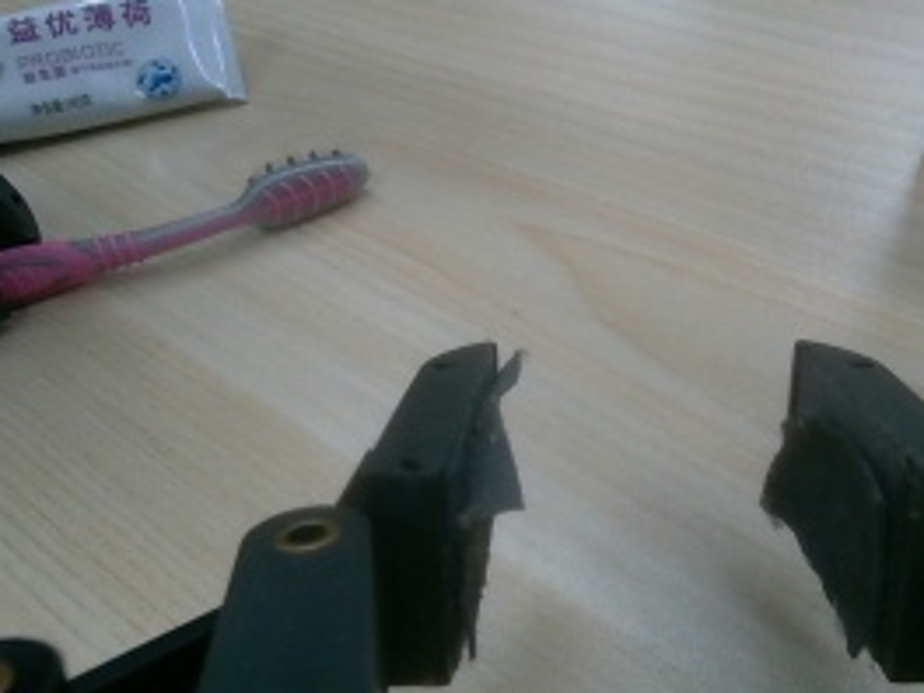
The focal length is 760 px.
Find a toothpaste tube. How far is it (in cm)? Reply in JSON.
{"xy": [85, 61], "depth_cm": 22.2}
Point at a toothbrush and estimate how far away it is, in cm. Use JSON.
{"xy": [22, 274], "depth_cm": 17.4}
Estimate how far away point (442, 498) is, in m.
0.069
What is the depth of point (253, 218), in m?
0.186
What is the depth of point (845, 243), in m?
0.169
